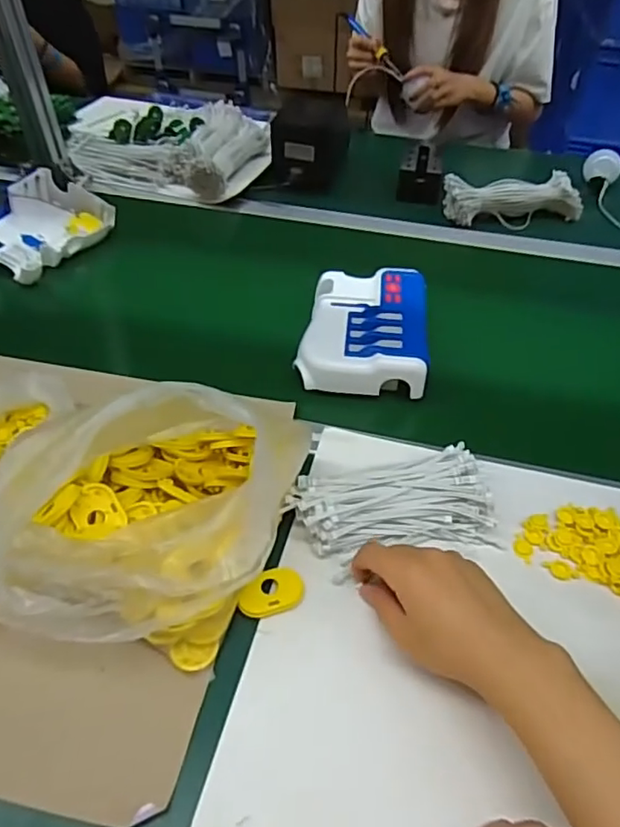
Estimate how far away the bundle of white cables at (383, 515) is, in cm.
52.2
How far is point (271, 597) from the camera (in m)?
0.47
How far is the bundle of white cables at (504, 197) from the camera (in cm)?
92.5
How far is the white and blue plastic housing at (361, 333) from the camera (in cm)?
67.4
